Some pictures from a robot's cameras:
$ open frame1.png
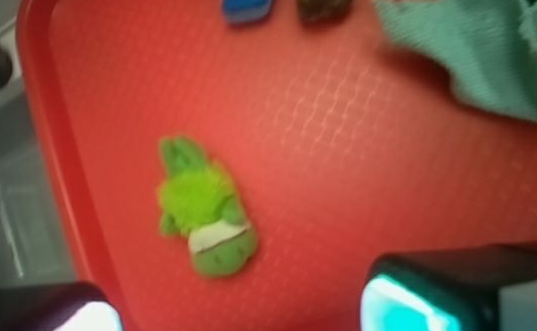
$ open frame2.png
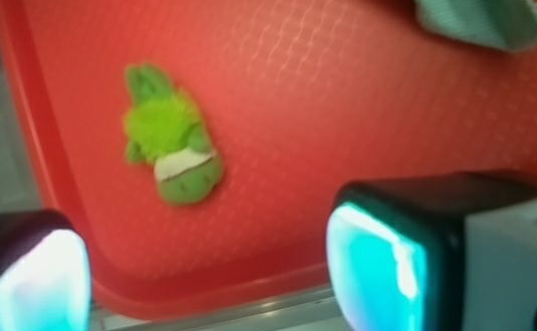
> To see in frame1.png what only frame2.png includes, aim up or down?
Down
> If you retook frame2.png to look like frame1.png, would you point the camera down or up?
Up
